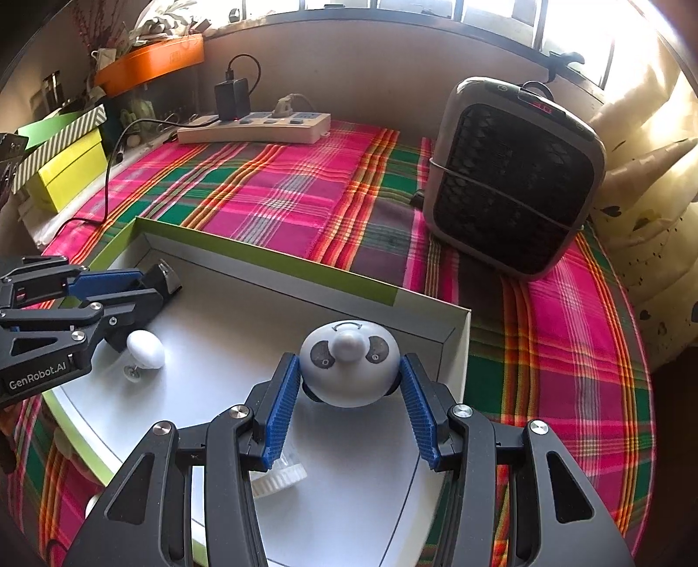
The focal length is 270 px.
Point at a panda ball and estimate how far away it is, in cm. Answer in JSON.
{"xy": [350, 361], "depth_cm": 10.7}
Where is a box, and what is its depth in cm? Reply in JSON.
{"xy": [245, 305], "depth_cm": 15.5}
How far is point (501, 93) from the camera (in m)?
0.104
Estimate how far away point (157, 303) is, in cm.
13.9
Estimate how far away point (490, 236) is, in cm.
16.3
